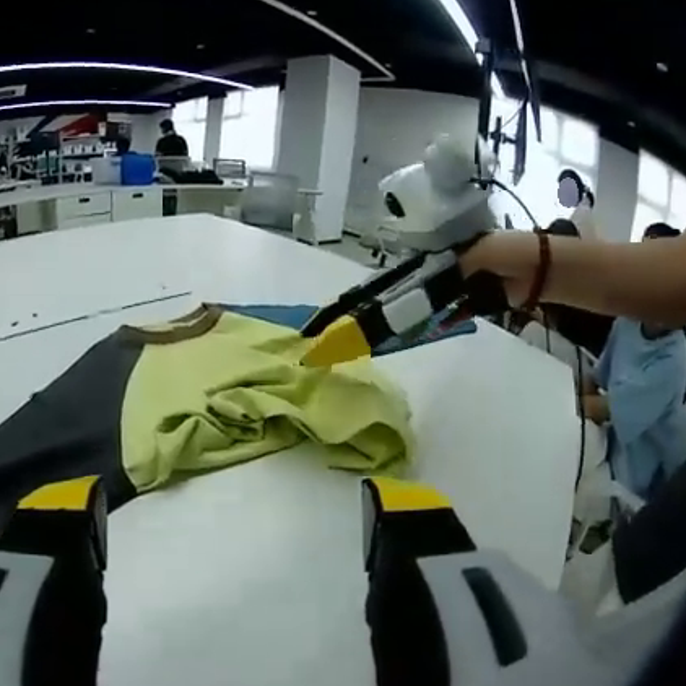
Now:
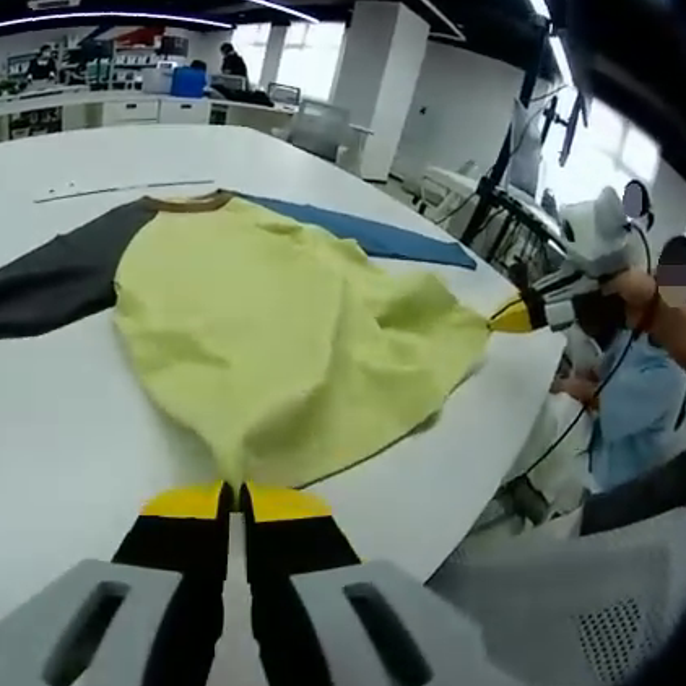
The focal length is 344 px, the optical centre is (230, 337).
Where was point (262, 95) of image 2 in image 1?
[210, 173]
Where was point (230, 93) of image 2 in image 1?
[178, 176]
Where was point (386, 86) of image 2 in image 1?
[327, 143]
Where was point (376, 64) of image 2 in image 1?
[315, 121]
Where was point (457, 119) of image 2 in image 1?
[399, 160]
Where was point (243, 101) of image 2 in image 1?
[192, 183]
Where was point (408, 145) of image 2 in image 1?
[357, 198]
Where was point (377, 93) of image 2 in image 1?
[320, 151]
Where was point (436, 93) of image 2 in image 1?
[375, 139]
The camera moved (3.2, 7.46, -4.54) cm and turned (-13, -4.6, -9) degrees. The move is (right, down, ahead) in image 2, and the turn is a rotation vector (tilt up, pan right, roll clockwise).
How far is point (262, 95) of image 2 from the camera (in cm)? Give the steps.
In image 1: (210, 173)
Lens distortion: too large to triangulate
Estimated depth ≈ 233.8 cm
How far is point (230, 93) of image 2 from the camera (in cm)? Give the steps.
In image 1: (178, 176)
Lens distortion: too large to triangulate
Estimated depth ≈ 224.8 cm
